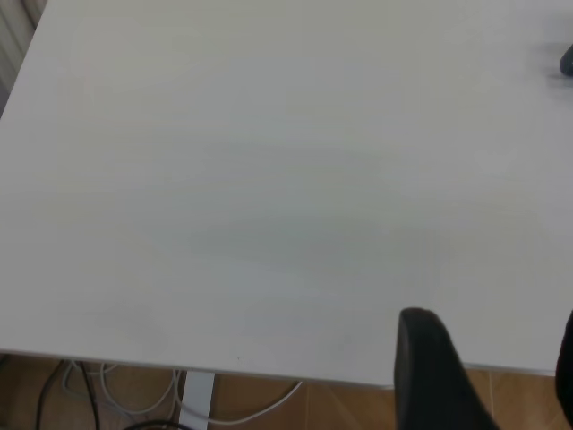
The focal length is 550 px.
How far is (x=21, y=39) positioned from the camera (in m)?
0.677

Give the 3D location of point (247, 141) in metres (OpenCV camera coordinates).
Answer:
(-0.045, -0.080, 0.549)

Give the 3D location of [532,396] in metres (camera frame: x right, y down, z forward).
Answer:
(0.494, 0.361, 1.142)

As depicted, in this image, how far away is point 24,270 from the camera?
0.484 meters

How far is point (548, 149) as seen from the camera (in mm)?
545

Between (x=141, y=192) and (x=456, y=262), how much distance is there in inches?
11.66

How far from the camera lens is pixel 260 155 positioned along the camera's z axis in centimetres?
54.2

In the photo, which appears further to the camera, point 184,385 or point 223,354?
point 184,385

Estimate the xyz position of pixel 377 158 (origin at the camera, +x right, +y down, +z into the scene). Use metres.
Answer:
(0.084, -0.063, 0.541)

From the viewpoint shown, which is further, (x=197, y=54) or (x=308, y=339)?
(x=197, y=54)

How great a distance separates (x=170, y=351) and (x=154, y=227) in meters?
0.118

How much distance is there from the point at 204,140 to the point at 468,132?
0.266 meters

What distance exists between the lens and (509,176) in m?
0.530

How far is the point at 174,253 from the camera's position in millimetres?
491

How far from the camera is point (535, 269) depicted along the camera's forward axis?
1.573 feet

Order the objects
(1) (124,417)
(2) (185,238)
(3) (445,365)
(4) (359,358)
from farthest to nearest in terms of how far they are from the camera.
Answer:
(1) (124,417) → (2) (185,238) → (4) (359,358) → (3) (445,365)

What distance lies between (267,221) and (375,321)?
13.3 cm

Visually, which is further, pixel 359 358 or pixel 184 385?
pixel 184 385

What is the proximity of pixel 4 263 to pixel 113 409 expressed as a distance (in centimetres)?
76.0

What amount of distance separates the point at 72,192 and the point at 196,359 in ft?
0.678

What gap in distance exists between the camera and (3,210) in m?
0.512

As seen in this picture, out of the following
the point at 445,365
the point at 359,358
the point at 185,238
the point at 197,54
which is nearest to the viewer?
the point at 445,365

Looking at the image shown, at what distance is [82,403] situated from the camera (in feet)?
3.783
